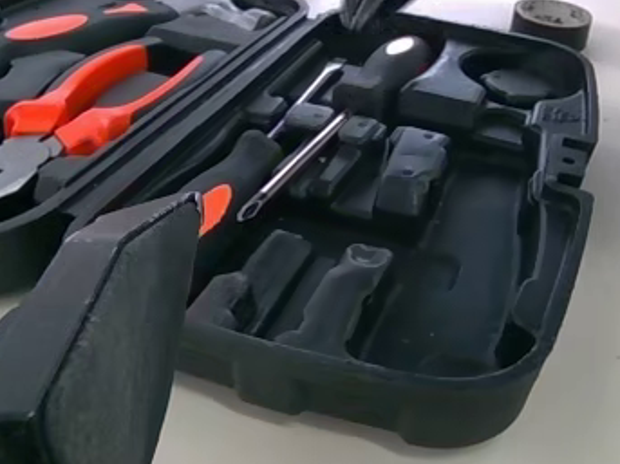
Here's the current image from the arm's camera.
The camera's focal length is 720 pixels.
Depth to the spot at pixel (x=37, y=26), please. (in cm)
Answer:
32.4
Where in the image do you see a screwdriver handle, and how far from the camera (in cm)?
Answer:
(x=387, y=69), 30.9 cm
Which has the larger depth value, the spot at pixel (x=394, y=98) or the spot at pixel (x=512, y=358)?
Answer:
spot at pixel (x=394, y=98)
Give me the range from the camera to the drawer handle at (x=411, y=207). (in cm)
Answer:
not in frame
